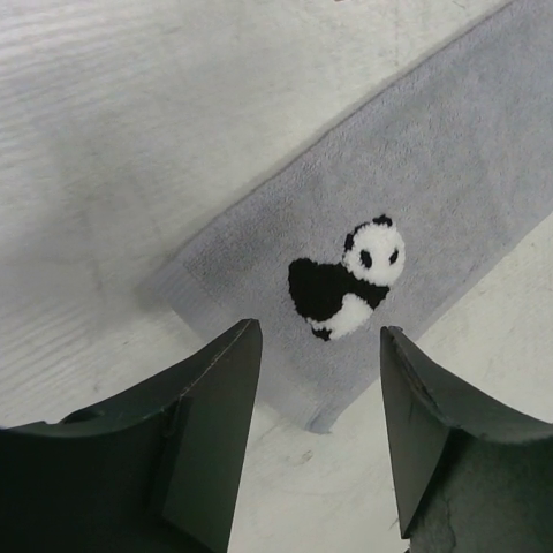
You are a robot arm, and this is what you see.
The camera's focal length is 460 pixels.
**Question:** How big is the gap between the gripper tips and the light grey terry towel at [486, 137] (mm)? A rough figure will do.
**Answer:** 168

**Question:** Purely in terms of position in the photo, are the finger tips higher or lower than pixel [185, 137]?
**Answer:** lower

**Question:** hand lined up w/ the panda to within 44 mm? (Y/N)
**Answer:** N

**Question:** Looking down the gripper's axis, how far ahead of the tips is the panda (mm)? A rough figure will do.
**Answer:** 61

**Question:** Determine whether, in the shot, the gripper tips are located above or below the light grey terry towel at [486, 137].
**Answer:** below

